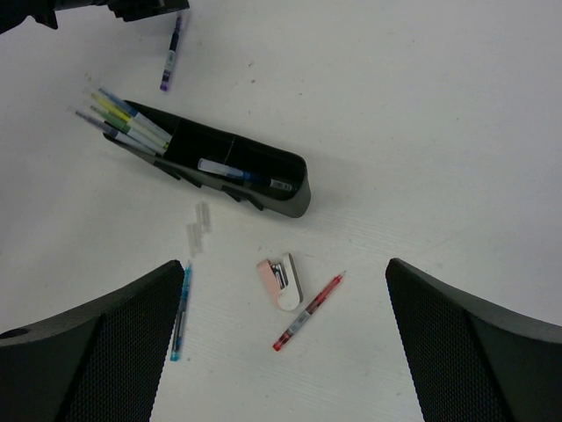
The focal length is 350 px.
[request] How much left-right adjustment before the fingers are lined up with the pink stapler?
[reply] left 0.3in
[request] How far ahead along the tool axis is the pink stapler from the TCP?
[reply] 4.7in
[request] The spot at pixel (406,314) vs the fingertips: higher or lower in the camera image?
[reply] lower
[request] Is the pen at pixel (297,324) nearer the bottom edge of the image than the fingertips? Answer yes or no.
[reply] yes
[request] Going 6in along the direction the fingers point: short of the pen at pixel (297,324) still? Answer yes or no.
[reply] no
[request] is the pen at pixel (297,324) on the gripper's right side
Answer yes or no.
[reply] yes
